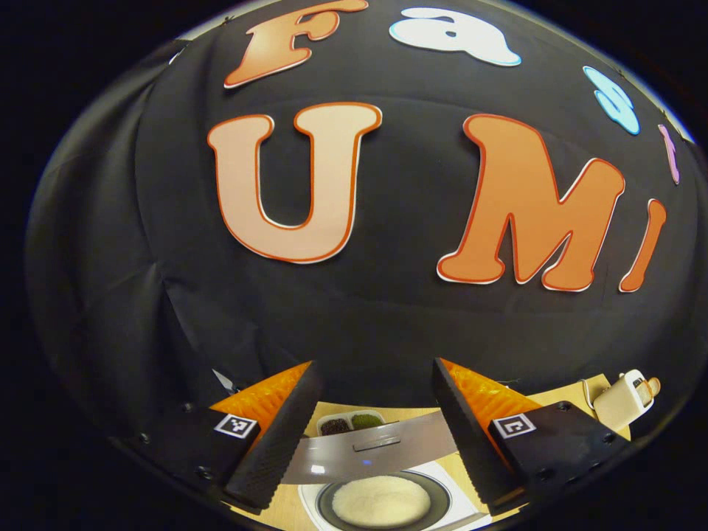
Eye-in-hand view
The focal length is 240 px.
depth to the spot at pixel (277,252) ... 406 mm
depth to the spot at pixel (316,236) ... 371 mm
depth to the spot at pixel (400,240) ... 342 mm
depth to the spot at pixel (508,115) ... 213 mm
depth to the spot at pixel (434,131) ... 256 mm
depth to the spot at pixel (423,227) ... 324 mm
